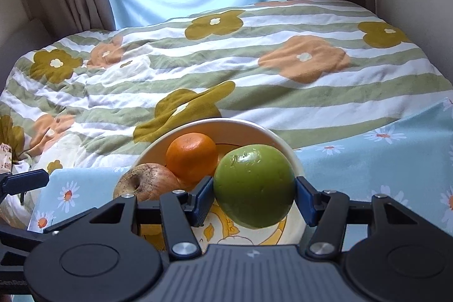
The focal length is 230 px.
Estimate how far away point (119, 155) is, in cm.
53.8
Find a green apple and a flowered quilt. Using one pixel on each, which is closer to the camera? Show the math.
Green apple: pixel (253, 178), depth ≈ 12.0 cm
Flowered quilt: pixel (319, 70), depth ≈ 65.3 cm
Compare the depths: 12.0 < 65.3
Closer to the camera: green apple
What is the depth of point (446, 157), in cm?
23.0
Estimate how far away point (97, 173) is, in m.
0.291
